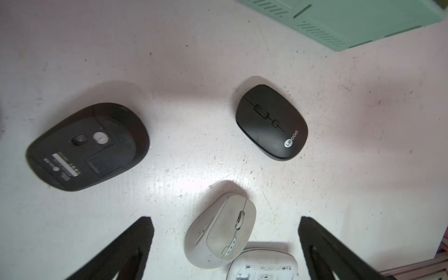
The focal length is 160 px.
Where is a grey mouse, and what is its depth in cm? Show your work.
Pixel: (220, 233)
Edges: (201, 213), (241, 251)
Size in the image = sqrt((241 - 201)**2 + (251 - 213)**2) = 55 px
Real size ~ 6.3 cm
Distance = focal length * real size / size in the image = 160 * 6.3 / 55 = 18.3 cm
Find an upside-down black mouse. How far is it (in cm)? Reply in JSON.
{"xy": [87, 148], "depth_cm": 12.9}
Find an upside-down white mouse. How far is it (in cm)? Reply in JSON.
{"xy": [264, 265], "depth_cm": 21.5}
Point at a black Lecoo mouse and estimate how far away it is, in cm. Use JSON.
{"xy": [271, 122], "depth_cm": 16.9}
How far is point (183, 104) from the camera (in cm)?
16.8
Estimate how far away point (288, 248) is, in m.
0.25
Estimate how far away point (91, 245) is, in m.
0.18
